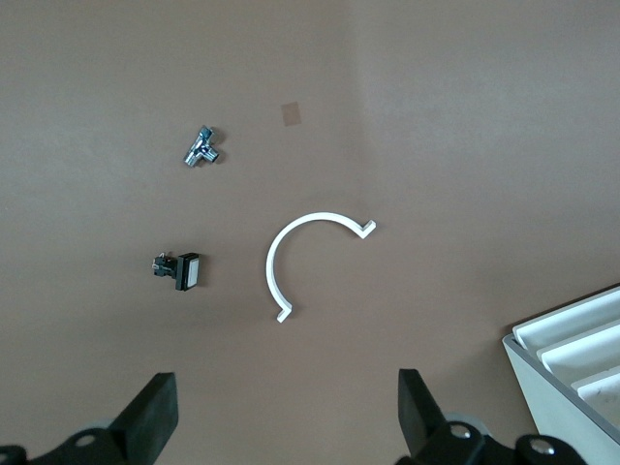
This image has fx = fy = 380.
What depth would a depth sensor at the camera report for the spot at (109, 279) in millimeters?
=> 563 mm
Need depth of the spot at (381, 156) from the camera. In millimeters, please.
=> 527 mm
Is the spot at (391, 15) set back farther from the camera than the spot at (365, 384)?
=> no
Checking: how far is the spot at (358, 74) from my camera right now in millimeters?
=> 510 mm
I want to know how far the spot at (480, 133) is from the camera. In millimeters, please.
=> 519 mm
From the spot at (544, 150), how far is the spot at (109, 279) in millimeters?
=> 659 mm
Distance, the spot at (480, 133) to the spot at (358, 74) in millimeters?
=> 188 mm
